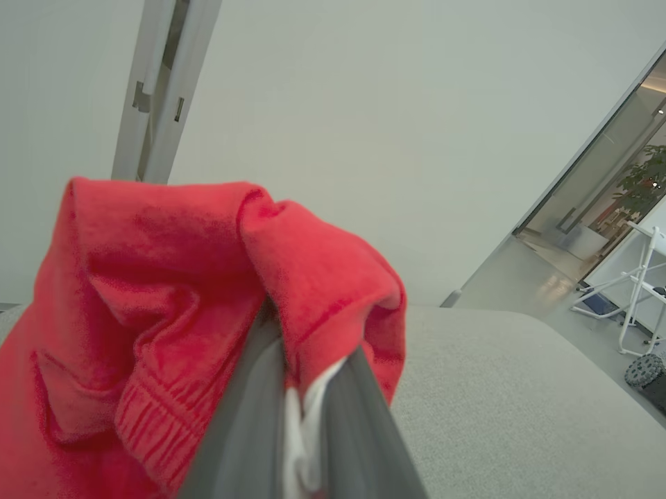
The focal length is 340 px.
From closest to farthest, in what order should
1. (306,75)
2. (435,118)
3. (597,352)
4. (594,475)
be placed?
1. (594,475)
2. (306,75)
3. (435,118)
4. (597,352)

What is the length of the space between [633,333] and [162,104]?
3649 millimetres

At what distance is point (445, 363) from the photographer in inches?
18.09

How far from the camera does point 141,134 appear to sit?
47.5 centimetres

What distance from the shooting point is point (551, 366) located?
2.029ft

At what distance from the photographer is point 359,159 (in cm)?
67.5

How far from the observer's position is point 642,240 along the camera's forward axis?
2.998 metres

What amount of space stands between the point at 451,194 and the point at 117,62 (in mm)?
731

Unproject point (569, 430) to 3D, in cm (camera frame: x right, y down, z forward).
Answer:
(31.0, 23.9, 47.7)

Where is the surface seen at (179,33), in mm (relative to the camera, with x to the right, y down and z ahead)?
(-205, -291, 426)

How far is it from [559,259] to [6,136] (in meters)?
4.385

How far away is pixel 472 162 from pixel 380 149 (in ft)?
0.860

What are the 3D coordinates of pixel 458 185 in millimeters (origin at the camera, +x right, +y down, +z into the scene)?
(294, -152, 848)

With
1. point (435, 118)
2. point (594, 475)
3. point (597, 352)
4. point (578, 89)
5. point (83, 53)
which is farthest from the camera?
point (597, 352)

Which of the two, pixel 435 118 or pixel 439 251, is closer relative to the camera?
pixel 435 118

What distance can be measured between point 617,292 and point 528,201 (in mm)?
2642

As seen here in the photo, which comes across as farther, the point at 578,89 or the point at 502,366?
the point at 578,89

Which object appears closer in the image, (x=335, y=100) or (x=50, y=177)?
(x=50, y=177)

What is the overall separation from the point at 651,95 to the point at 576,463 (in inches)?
178.44

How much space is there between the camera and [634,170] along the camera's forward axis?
3.817 m

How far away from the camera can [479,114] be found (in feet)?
2.393

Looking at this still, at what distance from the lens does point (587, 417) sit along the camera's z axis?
0.532 metres

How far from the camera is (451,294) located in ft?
3.855
